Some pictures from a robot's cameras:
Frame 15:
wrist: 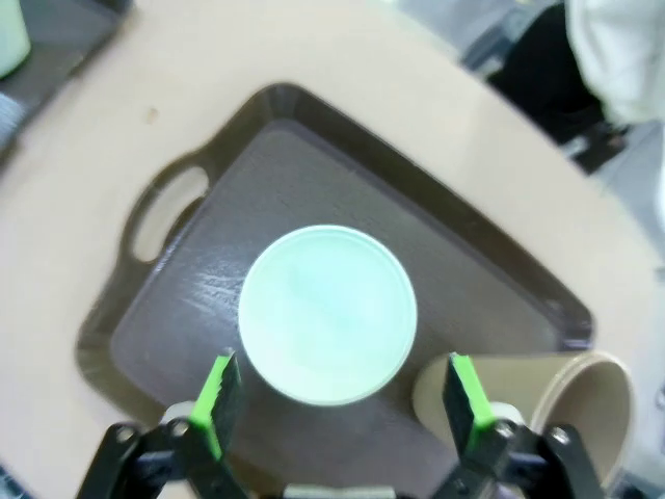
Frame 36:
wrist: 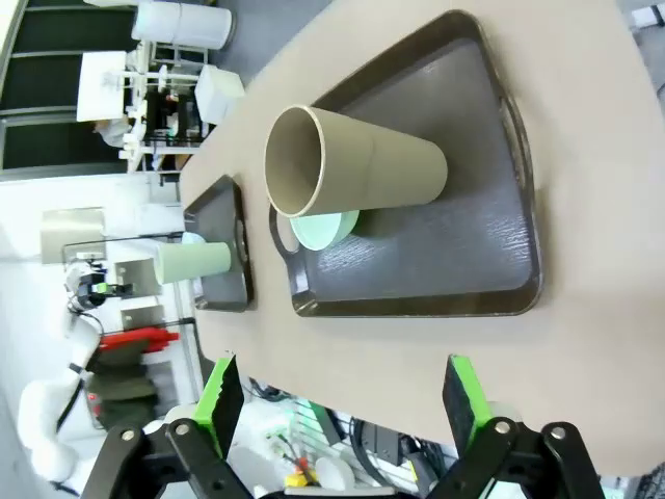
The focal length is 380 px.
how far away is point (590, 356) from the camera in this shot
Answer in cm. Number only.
25.5

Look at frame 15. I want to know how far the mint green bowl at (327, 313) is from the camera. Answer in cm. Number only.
25.8

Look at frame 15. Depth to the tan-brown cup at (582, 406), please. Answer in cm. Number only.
18.0

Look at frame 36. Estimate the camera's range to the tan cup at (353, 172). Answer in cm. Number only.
26.5

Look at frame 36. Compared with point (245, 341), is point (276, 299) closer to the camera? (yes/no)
yes

